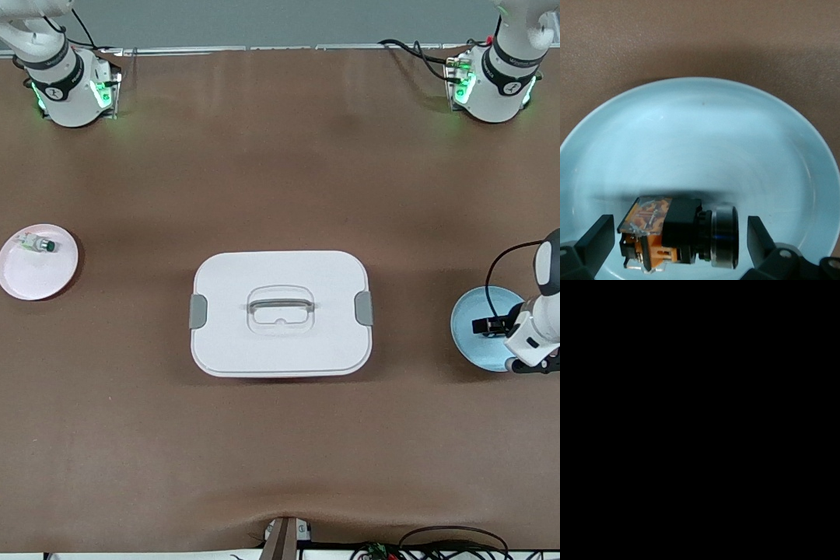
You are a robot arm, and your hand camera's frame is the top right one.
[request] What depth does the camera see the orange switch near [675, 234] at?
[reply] 12.3 cm
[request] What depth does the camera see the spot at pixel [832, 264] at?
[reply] 9.7 cm
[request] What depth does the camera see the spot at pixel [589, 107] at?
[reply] 13.6 cm
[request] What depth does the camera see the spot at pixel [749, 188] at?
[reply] 15.5 cm
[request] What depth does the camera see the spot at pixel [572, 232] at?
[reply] 15.1 cm
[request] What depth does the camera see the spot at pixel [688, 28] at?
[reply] 12.5 cm
